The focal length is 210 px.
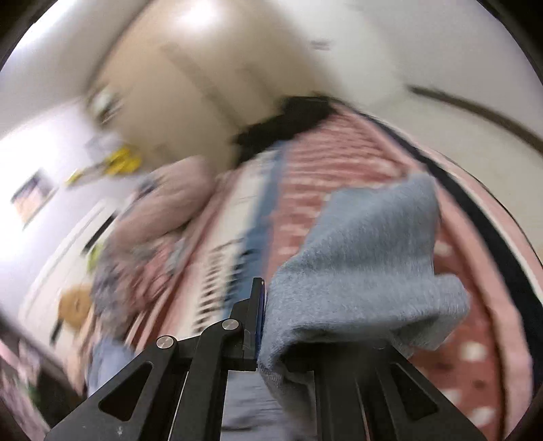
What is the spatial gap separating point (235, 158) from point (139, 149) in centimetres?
171.2

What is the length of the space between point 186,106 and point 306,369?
7.269 ft

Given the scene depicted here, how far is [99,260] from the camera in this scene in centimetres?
68.4

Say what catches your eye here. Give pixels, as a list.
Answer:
- pants (367, 258)

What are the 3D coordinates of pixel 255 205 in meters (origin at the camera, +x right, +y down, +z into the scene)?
(-0.029, -0.068, 0.565)

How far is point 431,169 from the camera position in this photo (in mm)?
234

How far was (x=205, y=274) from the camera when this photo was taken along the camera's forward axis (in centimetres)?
47.7

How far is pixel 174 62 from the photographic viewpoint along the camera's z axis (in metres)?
1.36

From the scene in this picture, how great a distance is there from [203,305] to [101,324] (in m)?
0.55

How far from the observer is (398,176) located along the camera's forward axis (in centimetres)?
27.0

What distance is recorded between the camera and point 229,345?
6.6 centimetres

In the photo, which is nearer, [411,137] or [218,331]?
[218,331]

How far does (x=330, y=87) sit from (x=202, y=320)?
2527 millimetres

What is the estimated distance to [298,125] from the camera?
0.78 m

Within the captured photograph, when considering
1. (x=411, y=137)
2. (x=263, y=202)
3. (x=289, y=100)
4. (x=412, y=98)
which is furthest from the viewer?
(x=412, y=98)

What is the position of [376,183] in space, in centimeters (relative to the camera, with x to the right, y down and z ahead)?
(17.8, -7.7, 29.9)

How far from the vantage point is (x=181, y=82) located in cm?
151.6

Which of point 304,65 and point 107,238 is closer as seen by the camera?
point 107,238
